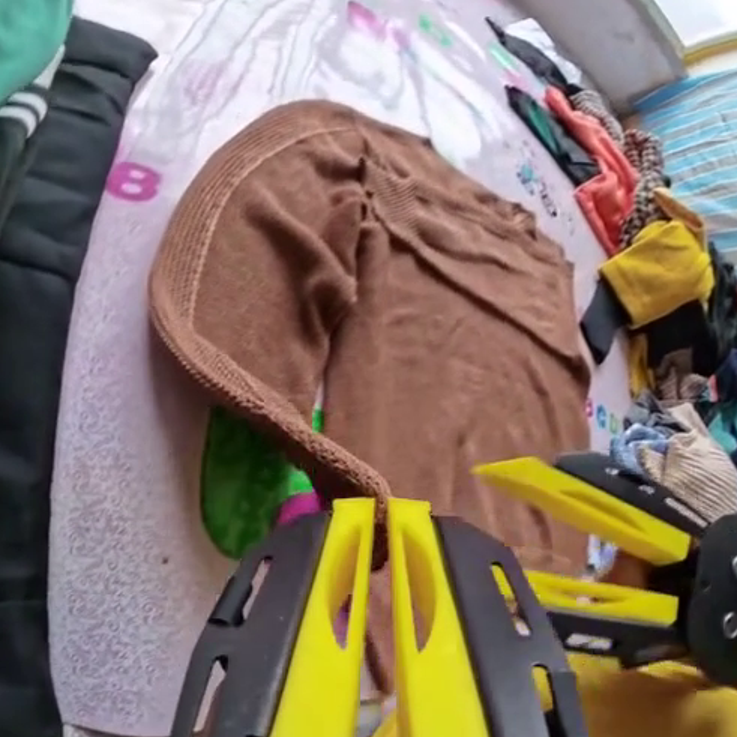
Of the point at (56, 527) and the point at (437, 583), the shallower in depth is the point at (437, 583).
The depth of the point at (24, 416) minus the depth of the point at (12, 575) comes out to 3.3 cm.
Looking through the camera, the point at (433, 290) is about 45.7 cm away.
